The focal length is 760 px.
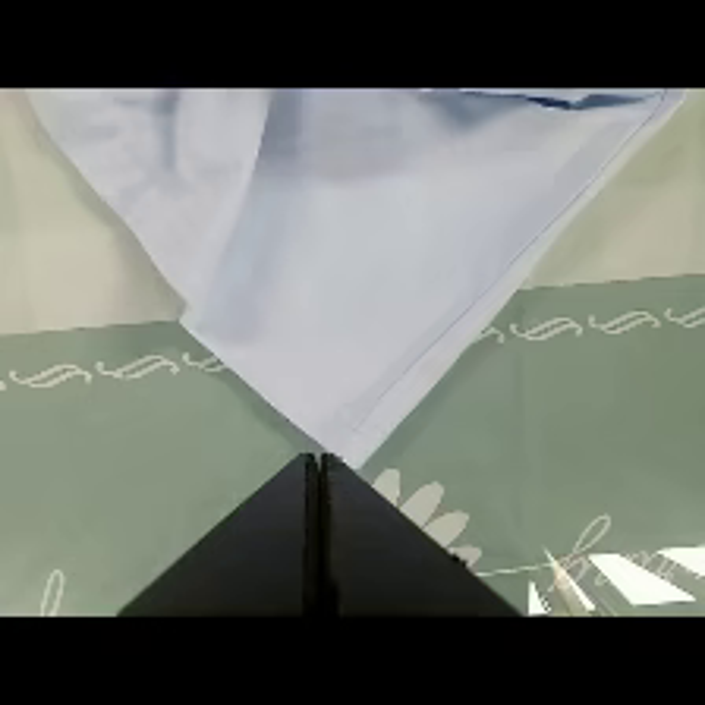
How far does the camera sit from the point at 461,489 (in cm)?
34.6

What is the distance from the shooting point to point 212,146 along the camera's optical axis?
0.292 meters

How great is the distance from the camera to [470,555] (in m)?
0.356

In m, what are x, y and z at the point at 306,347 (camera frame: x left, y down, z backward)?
(0.009, -0.007, -0.320)

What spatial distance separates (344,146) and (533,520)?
19.1 centimetres

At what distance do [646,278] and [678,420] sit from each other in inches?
2.75

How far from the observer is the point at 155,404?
31.5cm

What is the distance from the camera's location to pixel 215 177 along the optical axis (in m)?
0.295

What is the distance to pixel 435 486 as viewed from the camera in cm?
34.4

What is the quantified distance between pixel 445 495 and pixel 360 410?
58 mm

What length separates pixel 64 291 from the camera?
299 mm

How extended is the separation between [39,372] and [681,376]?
28.0cm

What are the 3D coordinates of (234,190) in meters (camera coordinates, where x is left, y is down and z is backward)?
(0.037, -0.069, -0.299)

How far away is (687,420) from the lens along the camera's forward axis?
35.0cm

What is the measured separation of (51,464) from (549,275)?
22.6 centimetres

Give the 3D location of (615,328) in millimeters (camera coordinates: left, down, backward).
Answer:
(-127, -16, -335)

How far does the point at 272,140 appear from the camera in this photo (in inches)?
11.69

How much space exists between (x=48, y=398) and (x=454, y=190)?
18.7 cm
